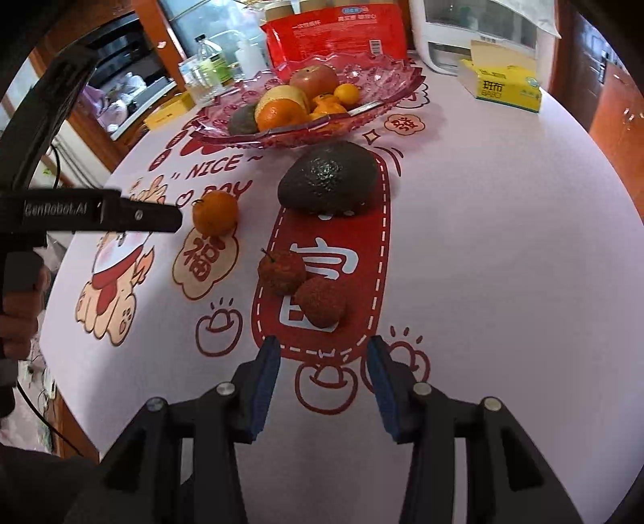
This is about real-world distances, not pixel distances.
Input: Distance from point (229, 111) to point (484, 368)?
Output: About 39.2 centimetres.
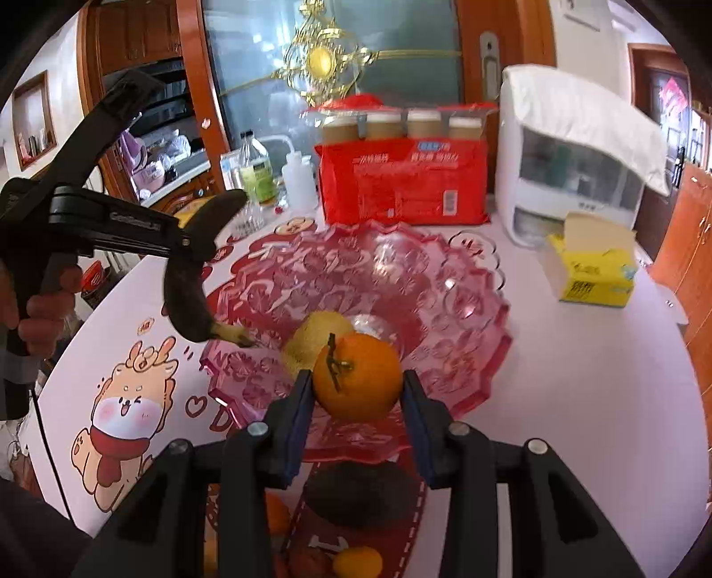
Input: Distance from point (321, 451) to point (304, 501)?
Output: About 7.9 centimetres.
